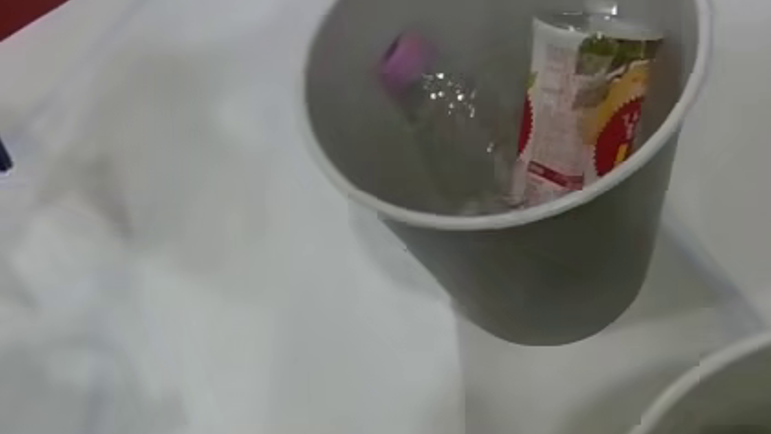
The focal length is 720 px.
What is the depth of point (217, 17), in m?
0.760
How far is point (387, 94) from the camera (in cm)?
43.7
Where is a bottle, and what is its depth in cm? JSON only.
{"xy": [596, 41], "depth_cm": 34.5}
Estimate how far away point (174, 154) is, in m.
0.699
